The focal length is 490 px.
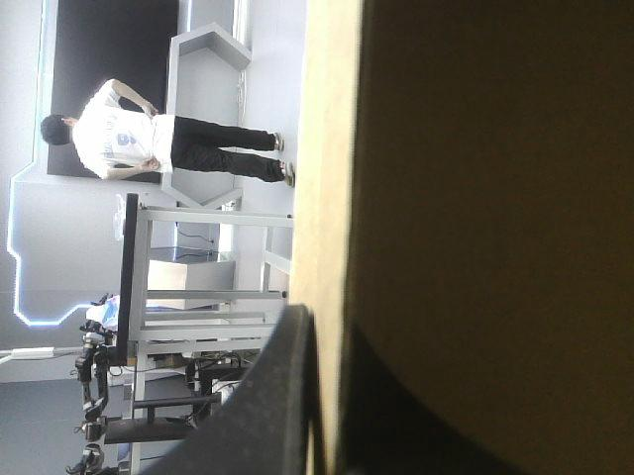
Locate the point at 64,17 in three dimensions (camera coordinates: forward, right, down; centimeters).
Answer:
(343.8, -172.3, -136.4)

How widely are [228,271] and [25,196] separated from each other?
1.551 metres

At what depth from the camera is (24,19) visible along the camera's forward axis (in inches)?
136.18

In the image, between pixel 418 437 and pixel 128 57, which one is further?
pixel 128 57

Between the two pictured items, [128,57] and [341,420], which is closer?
[341,420]

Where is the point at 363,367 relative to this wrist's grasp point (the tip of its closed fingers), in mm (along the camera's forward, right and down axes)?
(-34, 7, -4)

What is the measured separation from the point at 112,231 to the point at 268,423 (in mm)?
4030

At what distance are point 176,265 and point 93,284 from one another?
78.1 cm

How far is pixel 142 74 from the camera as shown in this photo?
3632mm

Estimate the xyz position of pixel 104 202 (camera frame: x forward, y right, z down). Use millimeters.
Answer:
(3765, -1593, -83)

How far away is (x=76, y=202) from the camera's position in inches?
145.49

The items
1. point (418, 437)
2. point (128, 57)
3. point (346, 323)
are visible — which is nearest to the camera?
point (418, 437)

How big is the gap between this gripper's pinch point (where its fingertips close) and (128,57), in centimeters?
390.3

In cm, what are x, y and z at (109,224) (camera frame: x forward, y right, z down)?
(378.6, -156.4, 8.4)

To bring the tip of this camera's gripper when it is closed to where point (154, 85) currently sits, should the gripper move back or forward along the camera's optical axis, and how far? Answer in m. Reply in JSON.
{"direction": "forward", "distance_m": 3.542}

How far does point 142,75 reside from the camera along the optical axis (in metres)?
3.632

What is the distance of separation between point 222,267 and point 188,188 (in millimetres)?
674

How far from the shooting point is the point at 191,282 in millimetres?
3493

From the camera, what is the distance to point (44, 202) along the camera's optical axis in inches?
142.40

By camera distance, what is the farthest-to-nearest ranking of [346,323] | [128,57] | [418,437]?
1. [128,57]
2. [346,323]
3. [418,437]

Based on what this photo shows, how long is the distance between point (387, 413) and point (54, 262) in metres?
4.078

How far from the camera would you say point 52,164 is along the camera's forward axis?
11.883 feet

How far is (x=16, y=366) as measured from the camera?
11.789 feet

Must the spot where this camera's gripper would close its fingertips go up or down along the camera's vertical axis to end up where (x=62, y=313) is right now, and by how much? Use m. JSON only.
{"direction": "down", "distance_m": 0.716}

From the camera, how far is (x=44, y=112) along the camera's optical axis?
11.564 feet

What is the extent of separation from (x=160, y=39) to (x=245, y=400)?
157.11 inches

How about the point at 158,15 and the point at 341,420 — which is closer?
the point at 341,420
